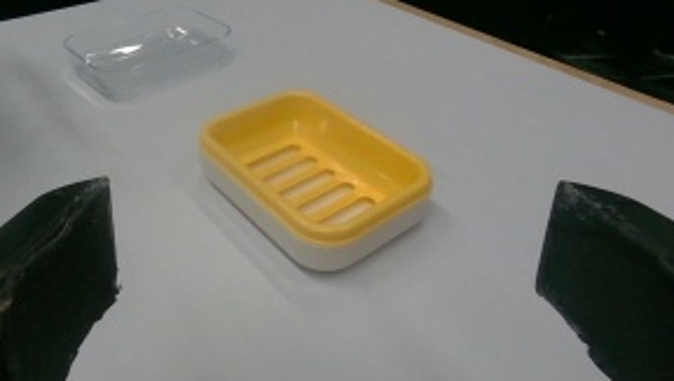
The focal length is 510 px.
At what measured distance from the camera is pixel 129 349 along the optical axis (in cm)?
23.0

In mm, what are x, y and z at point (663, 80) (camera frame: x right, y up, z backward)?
(1252, 427, -2115)

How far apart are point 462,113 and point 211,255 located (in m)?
0.24

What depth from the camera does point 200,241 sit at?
287 mm

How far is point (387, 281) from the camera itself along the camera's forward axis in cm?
27.7

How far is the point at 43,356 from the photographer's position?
0.192ft

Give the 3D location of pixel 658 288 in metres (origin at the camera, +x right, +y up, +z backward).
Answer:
(0.042, -0.013, -0.073)

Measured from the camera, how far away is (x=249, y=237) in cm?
29.3

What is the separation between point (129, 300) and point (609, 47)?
2.32 metres

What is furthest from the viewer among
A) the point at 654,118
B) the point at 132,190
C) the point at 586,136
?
the point at 654,118

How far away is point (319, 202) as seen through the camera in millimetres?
308

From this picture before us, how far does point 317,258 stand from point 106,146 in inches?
7.63

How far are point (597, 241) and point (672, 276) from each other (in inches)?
0.49

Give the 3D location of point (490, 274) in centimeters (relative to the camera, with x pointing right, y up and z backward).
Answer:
(8.2, -4.6, -28.8)

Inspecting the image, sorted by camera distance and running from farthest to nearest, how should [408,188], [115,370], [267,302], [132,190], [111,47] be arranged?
[111,47] > [132,190] > [408,188] > [267,302] > [115,370]

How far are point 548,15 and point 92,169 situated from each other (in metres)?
2.26

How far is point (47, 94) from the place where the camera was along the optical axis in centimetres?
40.1

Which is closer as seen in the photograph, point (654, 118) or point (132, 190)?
point (132, 190)

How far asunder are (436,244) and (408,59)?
9.67 inches

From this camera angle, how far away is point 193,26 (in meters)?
0.52

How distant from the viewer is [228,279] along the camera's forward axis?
10.56 inches

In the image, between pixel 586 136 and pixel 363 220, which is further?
pixel 586 136

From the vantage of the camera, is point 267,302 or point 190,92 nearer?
point 267,302
